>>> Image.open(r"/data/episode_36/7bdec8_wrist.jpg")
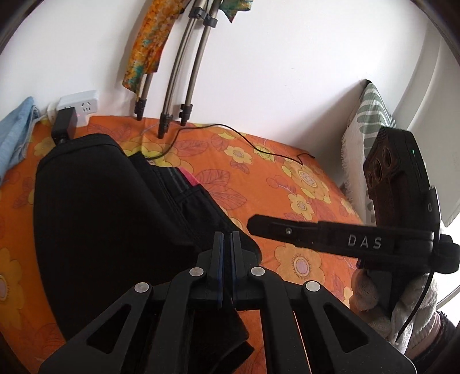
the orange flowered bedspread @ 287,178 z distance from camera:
38.3 cm
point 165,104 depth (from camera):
27.0 cm
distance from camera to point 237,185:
29.2 cm
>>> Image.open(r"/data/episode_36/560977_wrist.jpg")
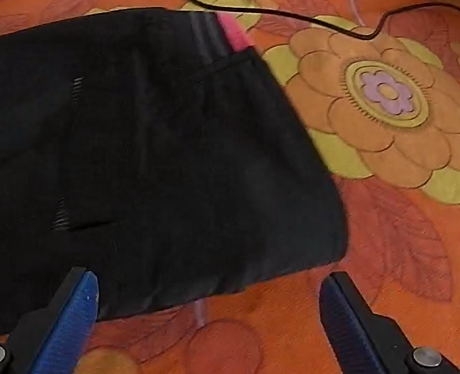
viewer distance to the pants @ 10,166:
17.1 cm
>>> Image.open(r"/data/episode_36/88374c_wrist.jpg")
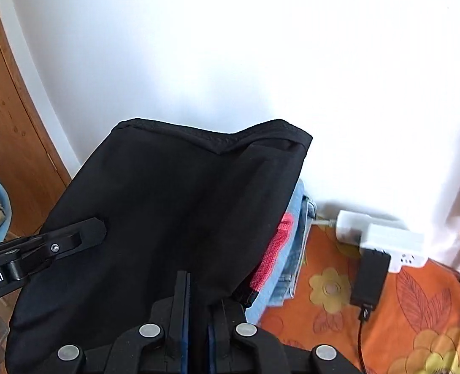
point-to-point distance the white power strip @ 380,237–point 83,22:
78.2 cm
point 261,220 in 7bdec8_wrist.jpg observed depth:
13.9 cm
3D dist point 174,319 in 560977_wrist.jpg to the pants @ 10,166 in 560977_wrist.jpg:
10.6 cm
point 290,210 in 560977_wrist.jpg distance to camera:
16.1 cm
